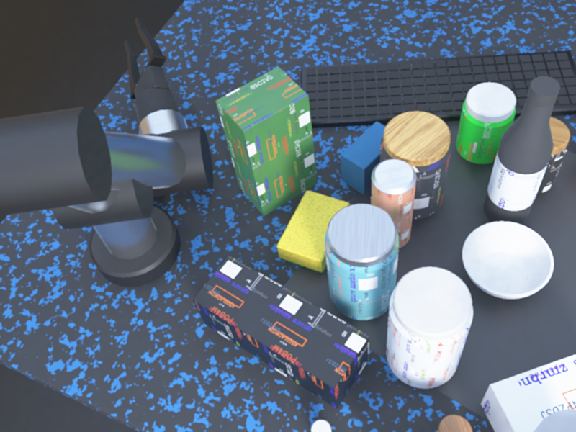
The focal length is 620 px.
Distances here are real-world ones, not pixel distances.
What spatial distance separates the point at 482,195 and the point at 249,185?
0.327 meters

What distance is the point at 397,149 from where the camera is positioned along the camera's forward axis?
30.24 inches

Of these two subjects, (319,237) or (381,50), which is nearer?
(319,237)

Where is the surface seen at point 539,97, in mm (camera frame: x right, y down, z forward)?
(269, -126, 664)

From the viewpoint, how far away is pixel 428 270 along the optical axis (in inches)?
25.53

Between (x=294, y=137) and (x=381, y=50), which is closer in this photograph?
(x=294, y=137)

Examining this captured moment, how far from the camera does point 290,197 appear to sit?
2.951 ft

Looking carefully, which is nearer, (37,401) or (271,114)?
(271,114)

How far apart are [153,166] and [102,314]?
22.1 centimetres

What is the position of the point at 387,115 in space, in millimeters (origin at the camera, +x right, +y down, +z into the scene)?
(154, -155, 959)

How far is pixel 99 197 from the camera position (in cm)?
58.8

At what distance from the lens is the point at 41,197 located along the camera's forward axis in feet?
1.869

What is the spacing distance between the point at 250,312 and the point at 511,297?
31.3 cm

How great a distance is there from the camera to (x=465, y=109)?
0.854 metres

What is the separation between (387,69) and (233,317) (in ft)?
1.681

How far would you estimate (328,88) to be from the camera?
3.296 ft

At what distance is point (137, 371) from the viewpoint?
2.554 ft
